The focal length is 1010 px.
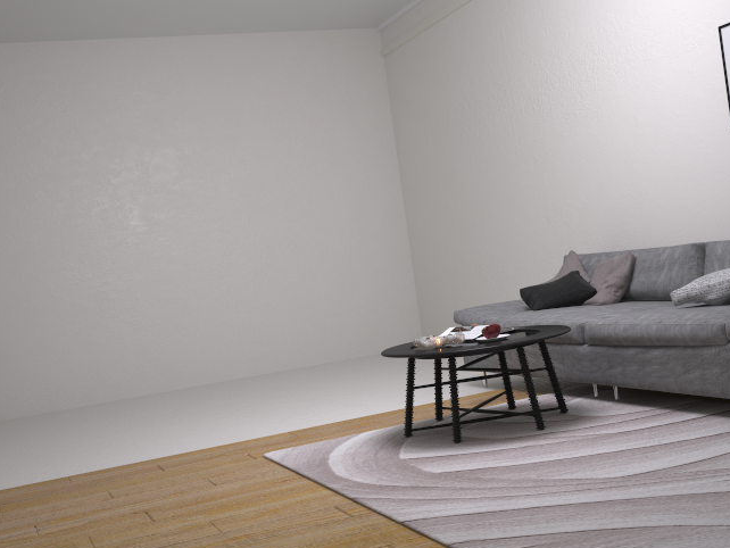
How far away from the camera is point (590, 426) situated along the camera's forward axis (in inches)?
179

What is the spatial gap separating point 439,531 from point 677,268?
3.00 metres

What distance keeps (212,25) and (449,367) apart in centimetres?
547

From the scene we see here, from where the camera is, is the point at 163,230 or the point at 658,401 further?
the point at 163,230

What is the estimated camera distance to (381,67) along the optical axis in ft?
32.9

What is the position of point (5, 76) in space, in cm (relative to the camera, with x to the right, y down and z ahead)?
(-310, -170, 880)

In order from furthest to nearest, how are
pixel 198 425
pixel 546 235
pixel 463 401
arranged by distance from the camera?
pixel 546 235, pixel 198 425, pixel 463 401

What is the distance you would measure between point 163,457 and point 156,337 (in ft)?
12.4

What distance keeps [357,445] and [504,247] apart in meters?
3.67

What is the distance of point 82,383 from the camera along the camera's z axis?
8.92 metres

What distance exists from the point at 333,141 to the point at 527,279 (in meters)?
2.78

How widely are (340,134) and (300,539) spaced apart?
6.84m

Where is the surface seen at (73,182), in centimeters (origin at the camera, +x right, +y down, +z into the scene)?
(-256, -81, 896)

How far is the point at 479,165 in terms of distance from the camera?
8474mm

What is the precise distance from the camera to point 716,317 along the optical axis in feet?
14.2

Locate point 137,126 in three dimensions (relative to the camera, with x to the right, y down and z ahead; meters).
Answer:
(-2.06, -1.33, 9.17)

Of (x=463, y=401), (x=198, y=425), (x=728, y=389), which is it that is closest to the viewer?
(x=728, y=389)

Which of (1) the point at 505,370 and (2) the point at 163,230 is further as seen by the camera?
(2) the point at 163,230

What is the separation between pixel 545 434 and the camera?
14.8 feet

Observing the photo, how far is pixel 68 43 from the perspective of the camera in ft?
29.5

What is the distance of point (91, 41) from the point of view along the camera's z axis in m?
9.06

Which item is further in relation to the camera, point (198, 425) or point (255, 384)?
point (255, 384)

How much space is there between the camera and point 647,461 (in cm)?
373
